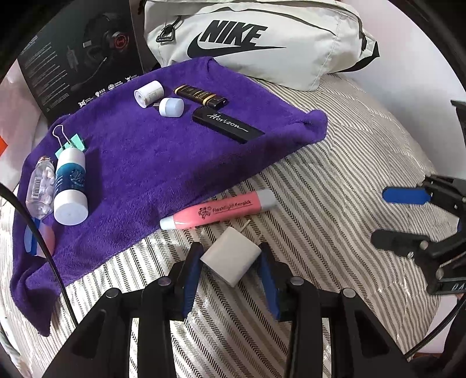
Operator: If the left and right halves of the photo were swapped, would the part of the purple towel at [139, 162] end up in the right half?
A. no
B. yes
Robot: B
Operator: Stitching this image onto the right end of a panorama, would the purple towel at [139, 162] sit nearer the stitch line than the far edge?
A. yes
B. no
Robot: A
